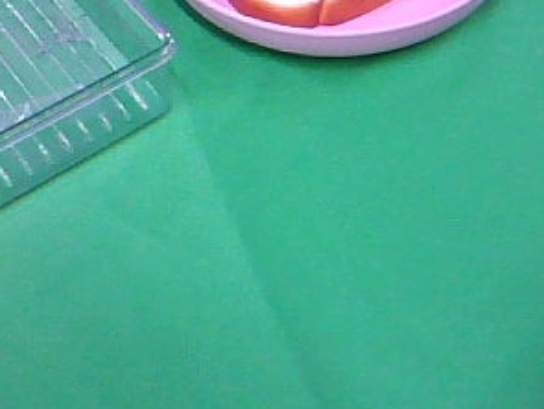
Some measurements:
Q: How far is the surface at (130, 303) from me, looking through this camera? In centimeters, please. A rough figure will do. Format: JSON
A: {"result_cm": 40}
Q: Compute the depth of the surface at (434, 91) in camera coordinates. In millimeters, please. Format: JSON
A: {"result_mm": 465}
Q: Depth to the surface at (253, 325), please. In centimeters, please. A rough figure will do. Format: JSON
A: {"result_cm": 40}
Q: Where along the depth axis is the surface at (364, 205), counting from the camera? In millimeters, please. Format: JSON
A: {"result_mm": 427}
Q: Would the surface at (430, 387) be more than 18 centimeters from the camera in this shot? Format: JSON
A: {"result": true}
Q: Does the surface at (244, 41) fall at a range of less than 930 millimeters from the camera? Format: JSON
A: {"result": true}
